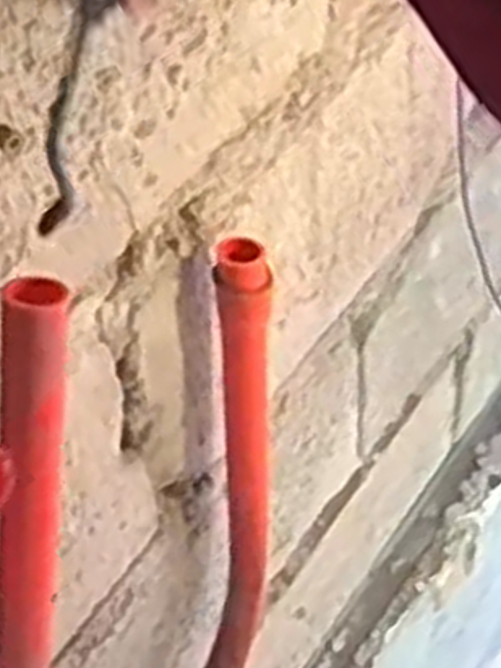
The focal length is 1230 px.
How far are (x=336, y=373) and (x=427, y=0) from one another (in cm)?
63.1

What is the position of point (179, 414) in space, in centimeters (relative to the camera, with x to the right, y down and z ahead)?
(-4.1, 4.7, 71.5)

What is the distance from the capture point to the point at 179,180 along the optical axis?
0.603 metres

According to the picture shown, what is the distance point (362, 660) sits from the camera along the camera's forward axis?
120.5 centimetres

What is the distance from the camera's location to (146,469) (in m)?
0.720

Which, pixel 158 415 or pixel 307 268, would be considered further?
pixel 307 268

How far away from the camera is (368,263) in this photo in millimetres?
874

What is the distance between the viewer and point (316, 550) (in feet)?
3.478

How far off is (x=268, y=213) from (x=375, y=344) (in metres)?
0.285

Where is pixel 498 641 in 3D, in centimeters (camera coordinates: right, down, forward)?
(40.5, 50.3, 195.7)

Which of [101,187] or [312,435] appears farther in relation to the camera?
[312,435]

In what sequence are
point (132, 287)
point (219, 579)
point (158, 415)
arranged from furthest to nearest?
point (219, 579), point (158, 415), point (132, 287)

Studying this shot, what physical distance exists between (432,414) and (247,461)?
510mm

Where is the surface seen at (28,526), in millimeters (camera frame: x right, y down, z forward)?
(-93, 82, 526)

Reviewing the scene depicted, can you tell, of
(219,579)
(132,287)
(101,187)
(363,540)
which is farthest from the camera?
(363,540)

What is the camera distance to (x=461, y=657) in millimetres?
1948

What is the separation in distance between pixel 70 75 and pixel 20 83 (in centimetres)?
2.7

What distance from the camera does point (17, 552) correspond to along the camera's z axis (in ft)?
1.751

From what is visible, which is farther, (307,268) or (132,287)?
(307,268)

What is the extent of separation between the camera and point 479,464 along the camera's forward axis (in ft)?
4.395

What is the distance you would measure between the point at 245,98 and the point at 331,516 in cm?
52.4

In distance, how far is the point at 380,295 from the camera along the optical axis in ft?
3.042

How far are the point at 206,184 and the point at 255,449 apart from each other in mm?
180
